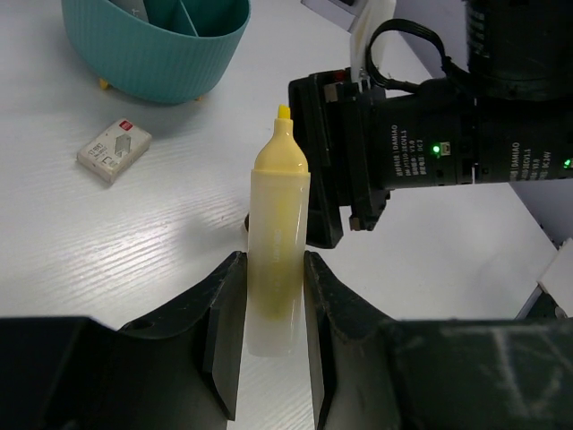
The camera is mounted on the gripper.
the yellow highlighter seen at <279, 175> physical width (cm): 2
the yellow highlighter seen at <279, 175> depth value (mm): 132
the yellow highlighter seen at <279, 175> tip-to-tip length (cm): 10
